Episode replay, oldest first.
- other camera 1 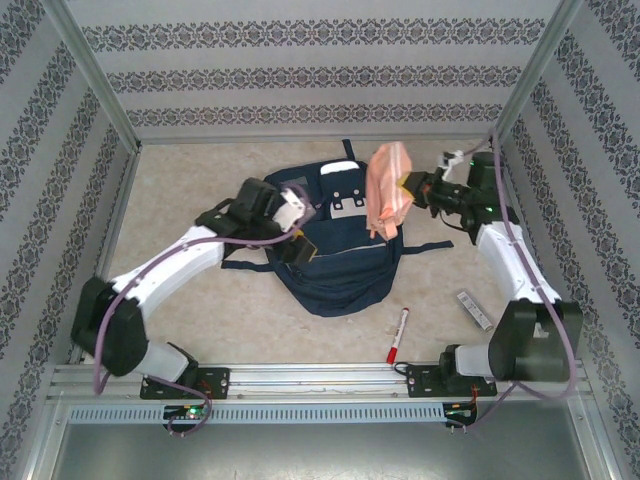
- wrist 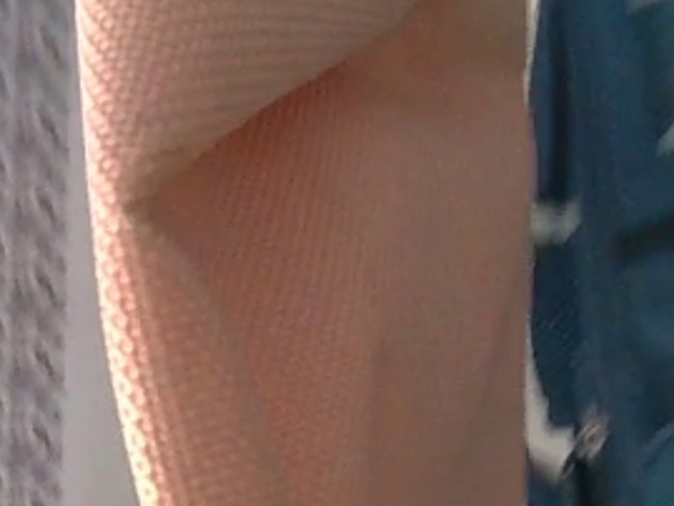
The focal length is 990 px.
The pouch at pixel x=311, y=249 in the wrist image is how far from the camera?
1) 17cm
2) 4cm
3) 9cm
3
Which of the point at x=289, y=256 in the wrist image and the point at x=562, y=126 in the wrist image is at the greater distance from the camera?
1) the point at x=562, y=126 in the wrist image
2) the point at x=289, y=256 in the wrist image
1
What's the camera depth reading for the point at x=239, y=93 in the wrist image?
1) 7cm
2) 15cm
1
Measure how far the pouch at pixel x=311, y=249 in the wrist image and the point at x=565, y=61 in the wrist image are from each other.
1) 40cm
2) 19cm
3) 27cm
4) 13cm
3
